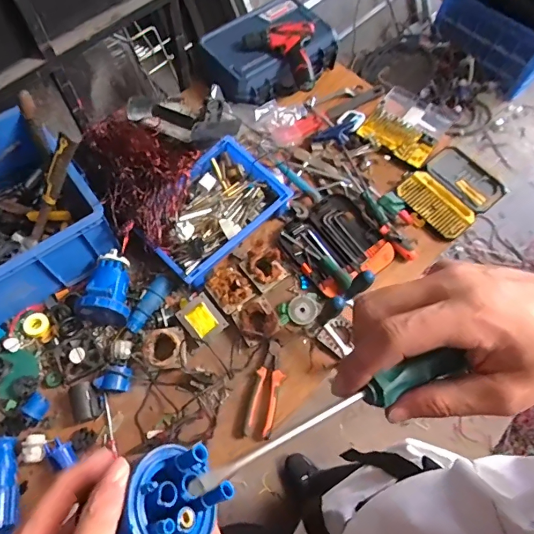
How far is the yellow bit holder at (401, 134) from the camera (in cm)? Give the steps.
Edges: (365, 119), (429, 156)
True size ≈ 19.6 cm
Apparent size = √((429 - 365)² + (156 - 119)²) = 74 px
Focal length ≈ 410 px
Depth = focal length · true size / apparent size = 410 · 19.6 / 74 = 108.6 cm
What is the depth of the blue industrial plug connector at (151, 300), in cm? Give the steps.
Edges: (166, 277), (131, 332)
True size ≈ 13.8 cm
Apparent size = √((166 - 131)² + (332 - 277)²) = 65 px
Depth = focal length · true size / apparent size = 410 · 13.8 / 65 = 87.0 cm
